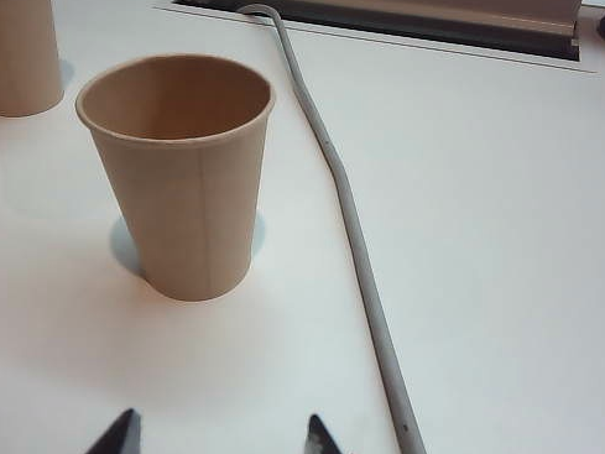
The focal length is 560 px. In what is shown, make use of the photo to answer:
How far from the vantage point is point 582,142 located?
0.372 metres

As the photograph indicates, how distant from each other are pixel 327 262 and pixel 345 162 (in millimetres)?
89

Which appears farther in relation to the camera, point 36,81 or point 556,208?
point 36,81

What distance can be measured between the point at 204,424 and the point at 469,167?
222 mm

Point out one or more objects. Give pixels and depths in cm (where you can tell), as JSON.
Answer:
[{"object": "grey cable", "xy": [358, 260]}, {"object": "tan paper cup", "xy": [184, 177], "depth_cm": 20.4}]

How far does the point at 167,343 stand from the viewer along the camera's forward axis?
0.241 metres

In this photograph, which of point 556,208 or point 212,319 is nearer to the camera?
point 212,319

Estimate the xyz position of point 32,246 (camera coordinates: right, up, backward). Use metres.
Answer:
(-0.138, -0.010, -0.282)

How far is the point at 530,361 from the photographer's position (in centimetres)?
24.2

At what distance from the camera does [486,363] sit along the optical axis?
0.240 m

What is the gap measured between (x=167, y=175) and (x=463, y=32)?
1.304 ft

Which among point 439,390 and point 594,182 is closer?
point 439,390

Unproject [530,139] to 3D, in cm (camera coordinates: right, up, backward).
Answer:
(14.8, 5.7, -37.5)

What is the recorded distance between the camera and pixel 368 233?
0.299m

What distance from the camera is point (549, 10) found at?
52.7 cm

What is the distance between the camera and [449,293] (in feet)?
0.881

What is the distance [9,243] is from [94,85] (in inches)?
4.43

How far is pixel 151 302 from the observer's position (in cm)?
25.7
